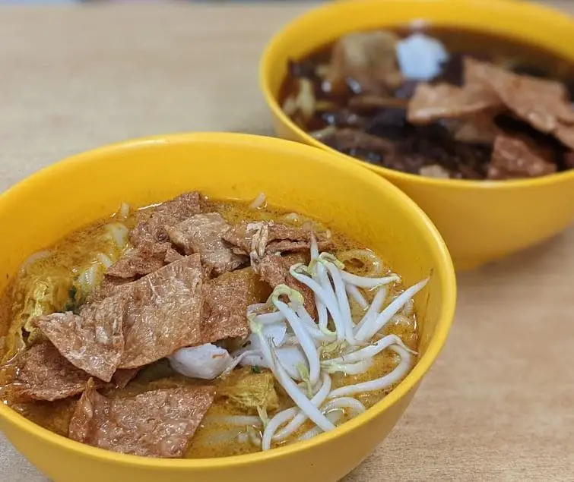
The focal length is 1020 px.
Q1. Depth of the bean sprout at (290, 382) from the viewer? Answer in a sentence.
A1. The photo places the bean sprout at (290, 382) at a depth of 38.9 cm.

Q2. Less than 20 cm between the lens and pixel (416, 289)?
A2. No

Q3. What distance separates the bean sprout at (290, 382) from pixel (224, 351)? Answer in a sentence.
A3. The 3D distance between the bean sprout at (290, 382) and pixel (224, 351) comes to 2.8 cm.

Q4. what is distance of pixel (301, 308) to the camera
Answer in a sentence.
A4. The camera is separated from pixel (301, 308) by 40.8 cm.

Q5. Camera distance of pixel (253, 295)? Answer in a sentence.
A5. The camera is separated from pixel (253, 295) by 41.4 cm.

Q6. Next, the distance between pixel (301, 308) and pixel (253, 295). Answer in a sentence.
A6. A string stretched from pixel (301, 308) to pixel (253, 295) would measure 2.1 cm.

Q7. How far is pixel (224, 351) from me, looking through this camera? Answer in a sentence.
A7. In camera coordinates, pixel (224, 351) has a depth of 38.9 cm.

